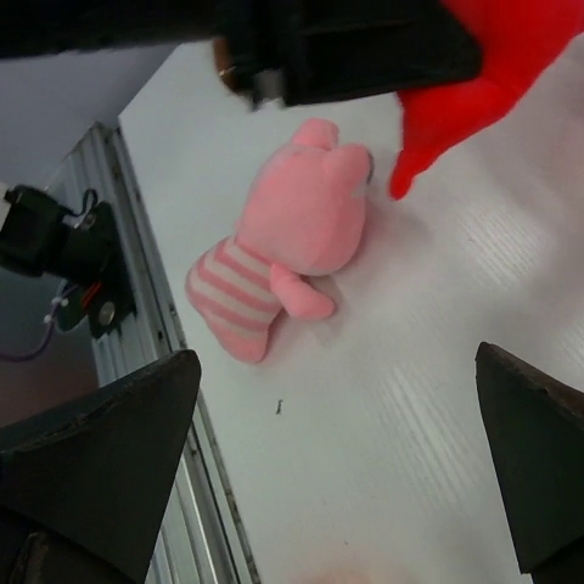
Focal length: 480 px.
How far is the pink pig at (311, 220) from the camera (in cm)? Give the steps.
Physical size ≈ 18.9 cm
Endpoints: (223, 346), (363, 147)
Size in the image = √((363 - 223)² + (346 - 147)²) = 243 px
Distance from the camera = focal length × physical size / size in the image = 480 × 18.9 / 243 = 37.3 cm
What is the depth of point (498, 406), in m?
0.13
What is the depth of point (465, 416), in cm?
30.9
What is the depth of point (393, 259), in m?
0.38
